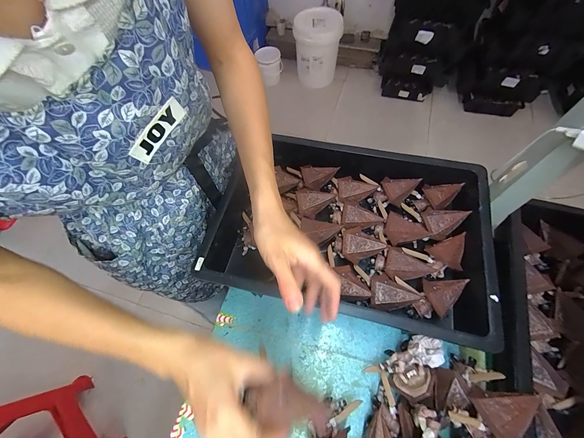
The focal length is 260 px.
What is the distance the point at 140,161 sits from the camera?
0.25 meters

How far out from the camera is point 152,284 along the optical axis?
0.49m

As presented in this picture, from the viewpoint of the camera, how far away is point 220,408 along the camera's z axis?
0.23m

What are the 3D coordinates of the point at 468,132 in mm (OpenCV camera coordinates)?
(1045, -510, 1551)

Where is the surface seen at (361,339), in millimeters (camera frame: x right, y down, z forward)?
(115, 202, 438)

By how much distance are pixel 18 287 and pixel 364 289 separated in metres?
0.42

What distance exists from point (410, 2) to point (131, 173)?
154.2cm

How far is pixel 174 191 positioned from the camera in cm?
39.5

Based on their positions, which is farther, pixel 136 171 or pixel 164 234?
pixel 164 234

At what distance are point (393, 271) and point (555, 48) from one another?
58.10 inches

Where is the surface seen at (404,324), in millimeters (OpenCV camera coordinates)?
(155, 146, 361)

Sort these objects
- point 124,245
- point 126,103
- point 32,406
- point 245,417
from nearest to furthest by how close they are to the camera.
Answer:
1. point 126,103
2. point 245,417
3. point 124,245
4. point 32,406

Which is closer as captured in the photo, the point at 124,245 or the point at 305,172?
the point at 124,245

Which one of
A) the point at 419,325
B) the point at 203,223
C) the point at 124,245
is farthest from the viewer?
the point at 203,223

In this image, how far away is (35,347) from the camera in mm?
1212

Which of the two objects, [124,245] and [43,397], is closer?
[124,245]

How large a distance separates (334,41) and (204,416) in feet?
5.79

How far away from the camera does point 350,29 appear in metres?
1.61

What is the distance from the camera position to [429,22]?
1.31m

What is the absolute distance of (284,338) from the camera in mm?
448

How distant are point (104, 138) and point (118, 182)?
86 mm

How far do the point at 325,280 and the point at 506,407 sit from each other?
270 millimetres

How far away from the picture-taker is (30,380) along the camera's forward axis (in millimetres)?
1117
